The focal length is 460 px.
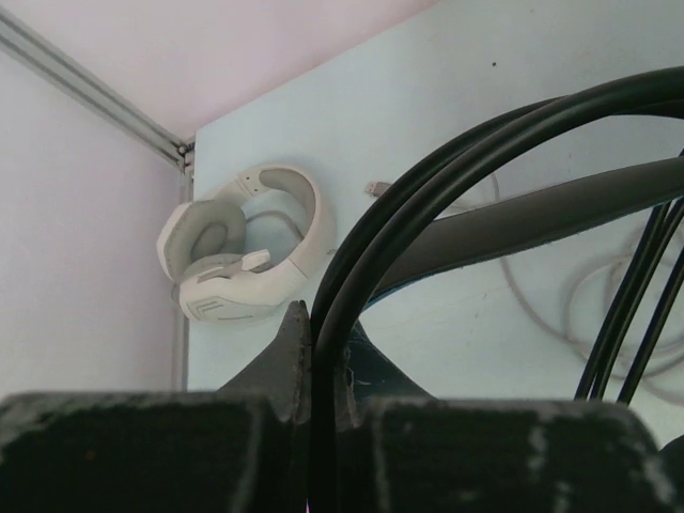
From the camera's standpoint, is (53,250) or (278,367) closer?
(278,367)

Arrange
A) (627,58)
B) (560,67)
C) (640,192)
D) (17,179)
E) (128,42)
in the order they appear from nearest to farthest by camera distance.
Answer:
(640,192) < (627,58) < (560,67) < (17,179) < (128,42)

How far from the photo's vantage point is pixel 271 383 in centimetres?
8.3

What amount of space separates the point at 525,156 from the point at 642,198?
0.382 m

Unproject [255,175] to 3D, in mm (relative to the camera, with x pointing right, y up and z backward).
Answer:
(-108, 101, -573)

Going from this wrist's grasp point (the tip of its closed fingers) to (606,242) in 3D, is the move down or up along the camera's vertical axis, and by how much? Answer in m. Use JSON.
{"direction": "up", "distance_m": 0.030}

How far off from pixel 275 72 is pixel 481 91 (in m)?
0.305

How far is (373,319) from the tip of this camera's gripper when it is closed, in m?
0.329

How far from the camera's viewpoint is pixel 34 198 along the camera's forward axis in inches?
20.99

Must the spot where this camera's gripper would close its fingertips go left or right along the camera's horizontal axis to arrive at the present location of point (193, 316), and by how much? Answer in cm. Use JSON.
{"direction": "left", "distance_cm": 15.8}

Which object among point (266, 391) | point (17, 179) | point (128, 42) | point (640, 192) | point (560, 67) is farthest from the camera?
point (128, 42)

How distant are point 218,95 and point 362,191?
311 mm

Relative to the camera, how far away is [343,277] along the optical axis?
10.5 cm

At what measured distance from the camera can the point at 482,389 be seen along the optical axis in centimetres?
40.1

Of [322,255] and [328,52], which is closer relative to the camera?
[322,255]

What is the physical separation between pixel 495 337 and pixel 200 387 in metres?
0.345

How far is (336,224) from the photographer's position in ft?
1.757

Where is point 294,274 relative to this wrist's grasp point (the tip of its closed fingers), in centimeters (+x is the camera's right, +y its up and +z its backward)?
(-4.4, 0.0, -32.4)

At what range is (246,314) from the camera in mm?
493

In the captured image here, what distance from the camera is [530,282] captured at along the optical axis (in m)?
0.414

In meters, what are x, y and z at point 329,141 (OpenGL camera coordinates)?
(-0.016, 0.147, -0.590)

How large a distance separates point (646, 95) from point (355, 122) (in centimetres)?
50.7

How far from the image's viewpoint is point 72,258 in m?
0.555

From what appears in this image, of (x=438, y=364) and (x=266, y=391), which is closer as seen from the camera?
(x=266, y=391)

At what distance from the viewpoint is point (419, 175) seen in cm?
10.3

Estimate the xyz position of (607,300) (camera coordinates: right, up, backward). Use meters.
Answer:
(0.219, -0.036, -0.380)

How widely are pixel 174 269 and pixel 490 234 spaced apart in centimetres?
46.8
